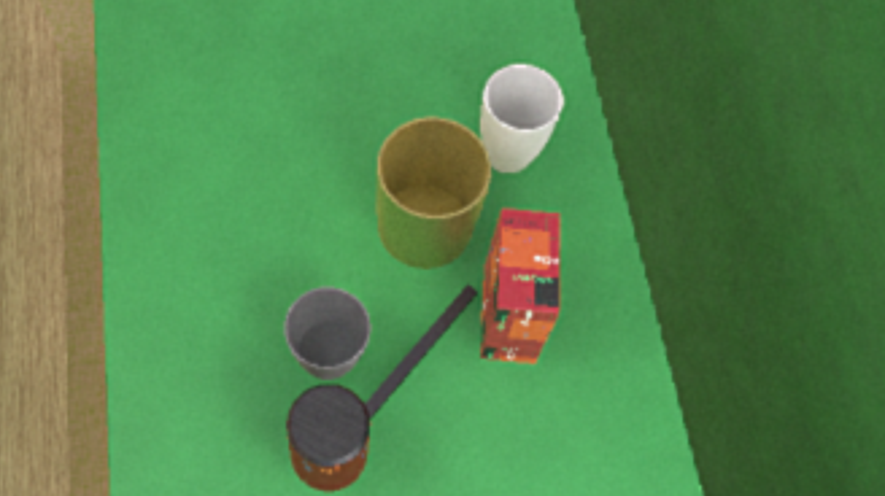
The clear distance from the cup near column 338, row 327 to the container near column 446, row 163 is 8 cm.
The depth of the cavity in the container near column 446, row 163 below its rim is 13 cm.
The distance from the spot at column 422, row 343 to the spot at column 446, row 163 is 19 cm.
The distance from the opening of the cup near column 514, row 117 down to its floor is 11 cm.
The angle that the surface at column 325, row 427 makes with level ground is 0°.
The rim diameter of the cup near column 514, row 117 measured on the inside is 7 cm.
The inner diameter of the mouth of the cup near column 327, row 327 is 8 cm.
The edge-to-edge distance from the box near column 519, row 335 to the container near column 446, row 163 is 2 cm.
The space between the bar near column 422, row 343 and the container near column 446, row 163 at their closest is 3 cm.
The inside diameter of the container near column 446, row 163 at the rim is 10 cm.
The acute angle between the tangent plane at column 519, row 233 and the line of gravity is 90°.
